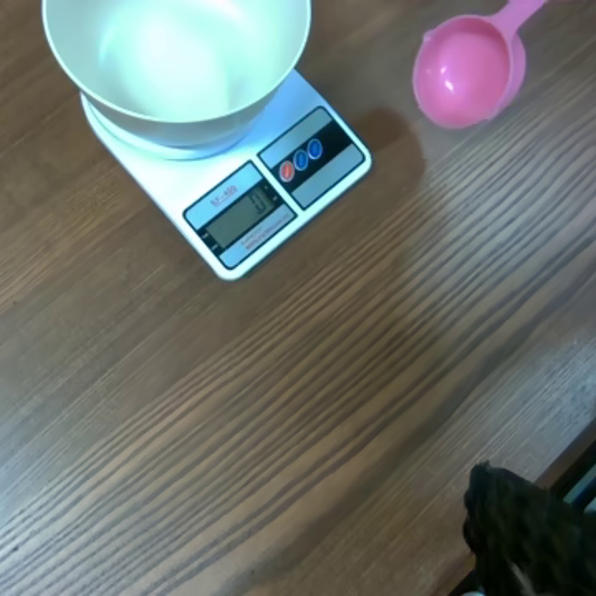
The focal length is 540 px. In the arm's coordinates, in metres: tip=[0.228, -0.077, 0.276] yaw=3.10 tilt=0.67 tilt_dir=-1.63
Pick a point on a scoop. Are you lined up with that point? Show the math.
Scoop: at (469, 72)
Spot straight below the gripper: (218, 435)
Offset right in the image ≈ 0.166 m
Offset up in the image ≈ 0.243 m
Image right, in the arm's axes = (cos(yaw), sin(yaw)) = (cos(3.10), sin(3.10)) = (-0.999, 0.042)
Image up, in the arm's axes = (-sin(yaw), cos(yaw)) = (-0.042, -0.999)
Move = offset right × image right + offset up × image up = 0.166 × (-0.999, 0.042) + 0.243 × (-0.042, -0.999) = (-0.176, -0.236) m
New position = tip + move = (0.228, -0.077) + (-0.176, -0.236) = (0.052, -0.313) m
Distance to move = √((-0.176)² + (-0.236)²) = 0.294 m
Lined up (within 0.02 m)? 0.294 ≥ 0.02, so no
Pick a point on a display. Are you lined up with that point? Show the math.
Display: at (252, 207)
Spot straight below the gripper: (218, 435)
Offset right in the image ≈ 0.022 m
Offset up in the image ≈ 0.163 m
Image right, in the arm's axes = (cos(yaw), sin(yaw)) = (cos(3.10), sin(3.10)) = (-0.999, 0.042)
Image up, in the arm's axes = (-sin(yaw), cos(yaw)) = (-0.042, -0.999)
Move = offset right × image right + offset up × image up = 0.022 × (-0.999, 0.042) + 0.163 × (-0.042, -0.999) = (-0.029, -0.162) m
New position = tip + move = (0.228, -0.077) + (-0.029, -0.162) = (0.199, -0.239) m
Distance to move = √((-0.029)² + (-0.162)²) = 0.165 m
Lined up (within 0.02 m)? 0.165 ≥ 0.02, so no
